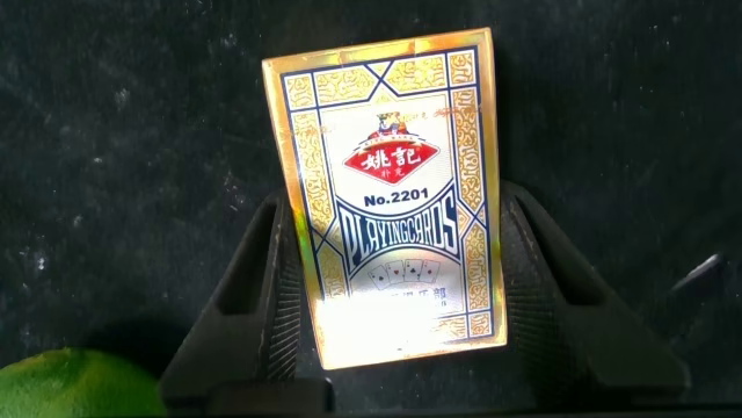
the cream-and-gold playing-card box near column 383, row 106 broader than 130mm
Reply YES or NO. NO
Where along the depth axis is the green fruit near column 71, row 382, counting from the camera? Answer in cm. 10.6cm
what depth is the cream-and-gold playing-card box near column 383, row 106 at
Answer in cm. 10.4cm
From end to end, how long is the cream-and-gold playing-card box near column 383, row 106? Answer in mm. 99mm
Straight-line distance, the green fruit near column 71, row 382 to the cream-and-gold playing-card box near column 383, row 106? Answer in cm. 11.8cm
